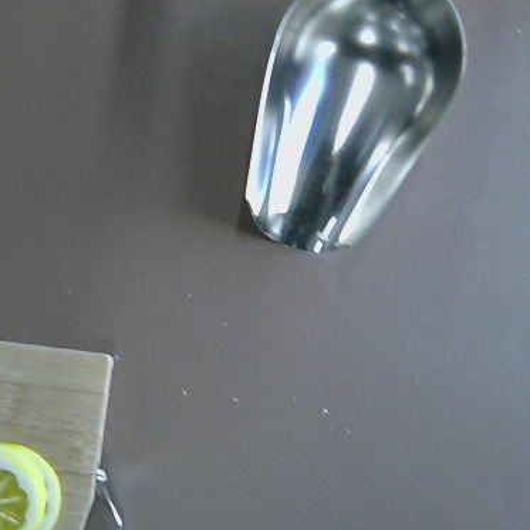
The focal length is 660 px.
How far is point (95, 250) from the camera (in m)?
0.363
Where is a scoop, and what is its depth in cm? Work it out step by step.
Location: (365, 68)
Edges: (263, 88), (431, 130)
Apparent size = sqrt((431 - 263)^2 + (130 - 88)^2) = 173 px
Physical size ≈ 9.3 cm
Distance = focal length * physical size / apparent size = 660 * 9.3 / 173 = 35.5 cm
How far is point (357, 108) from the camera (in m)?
0.347
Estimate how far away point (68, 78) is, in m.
0.362
